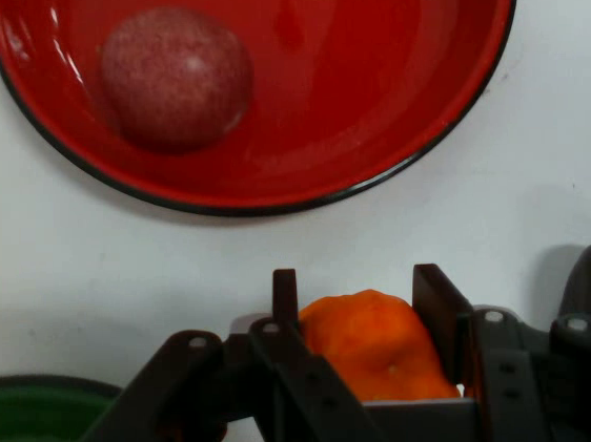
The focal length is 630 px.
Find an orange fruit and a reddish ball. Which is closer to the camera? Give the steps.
Orange fruit: at (375, 343), depth ≈ 16.7 cm
Reddish ball: at (176, 78), depth ≈ 24.8 cm
Depths: 16.7 < 24.8
Closer to the camera: orange fruit
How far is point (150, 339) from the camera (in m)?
0.274
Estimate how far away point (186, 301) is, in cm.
27.7
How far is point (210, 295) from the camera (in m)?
0.278
